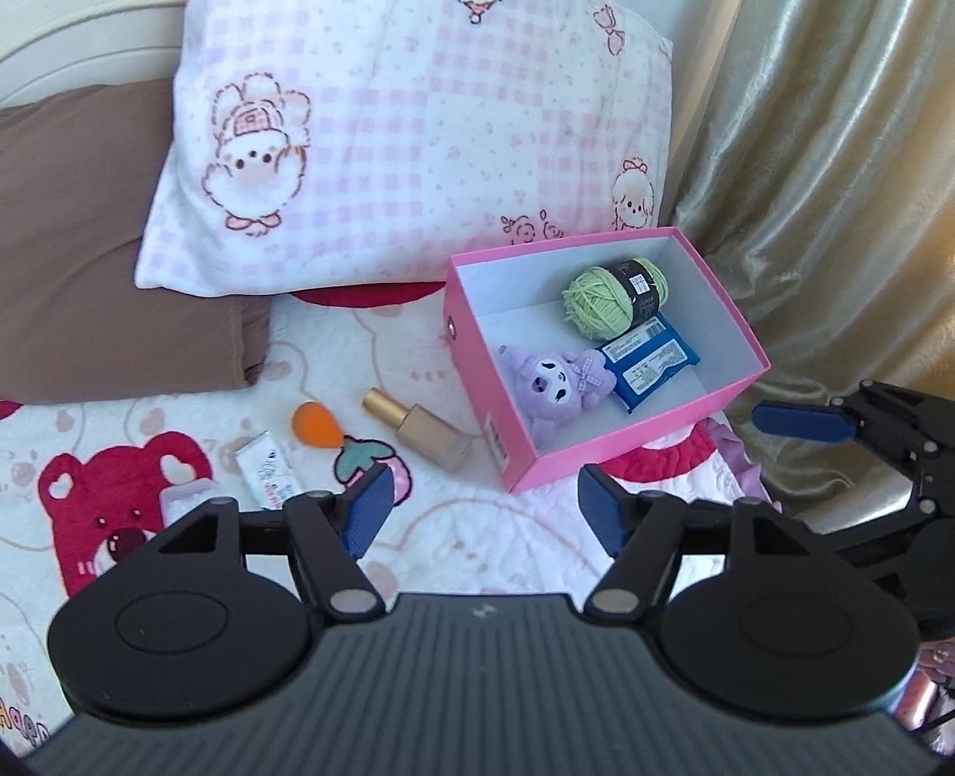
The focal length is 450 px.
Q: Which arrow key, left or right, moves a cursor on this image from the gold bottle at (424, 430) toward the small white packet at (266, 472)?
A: left
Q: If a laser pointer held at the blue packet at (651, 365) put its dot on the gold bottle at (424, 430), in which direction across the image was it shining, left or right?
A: left
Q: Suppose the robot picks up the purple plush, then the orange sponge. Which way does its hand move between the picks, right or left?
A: left
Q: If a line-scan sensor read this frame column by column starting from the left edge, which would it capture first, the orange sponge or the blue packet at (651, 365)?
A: the orange sponge
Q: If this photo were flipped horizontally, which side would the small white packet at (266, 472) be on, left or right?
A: right
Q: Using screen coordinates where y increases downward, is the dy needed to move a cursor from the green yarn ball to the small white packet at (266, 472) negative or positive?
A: positive
